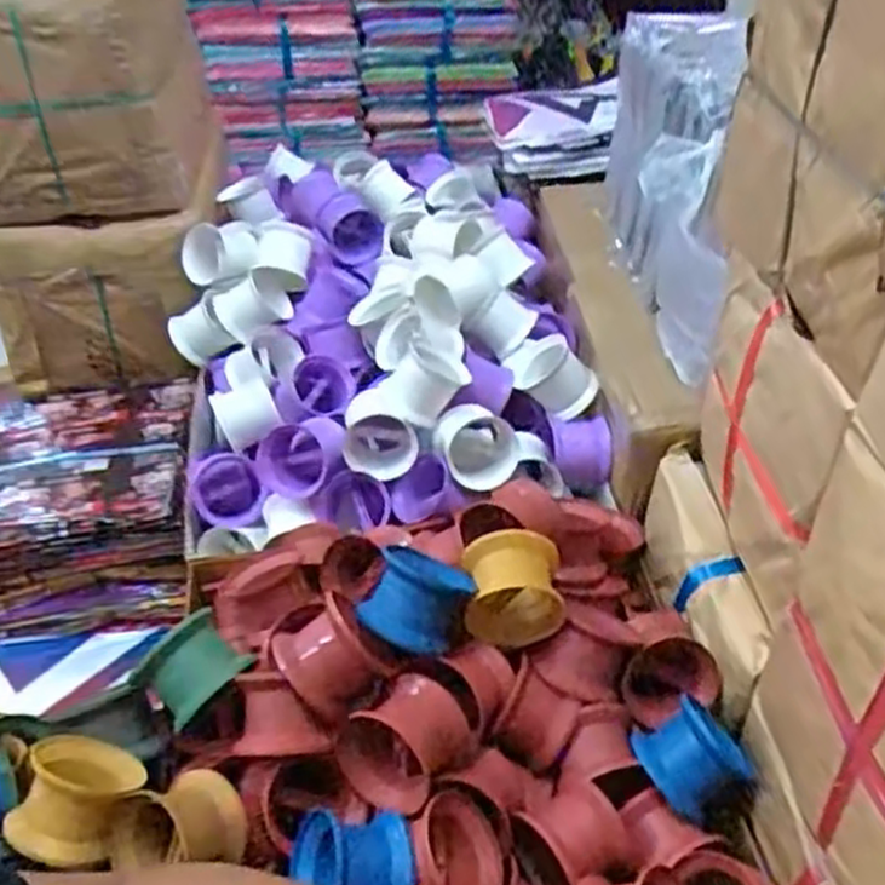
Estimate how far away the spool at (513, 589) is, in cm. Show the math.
Endpoints: (513, 528), (513, 650)
True span ≈ 13.5 cm
Span in the image = 650 - 528 = 122 px
Focal length ≈ 930 px
Distance from the camera = focal length × true span / span in the image = 930 × 13.5 / 122 = 102.9 cm
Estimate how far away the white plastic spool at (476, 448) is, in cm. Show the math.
Endpoints: (476, 405), (477, 492)
True span ≈ 12.6 cm
Span in the image = √((477 - 476)² + (492 - 405)²) = 87 px
Distance from the camera = focal length × true span / span in the image = 930 × 12.6 / 87 = 134.7 cm
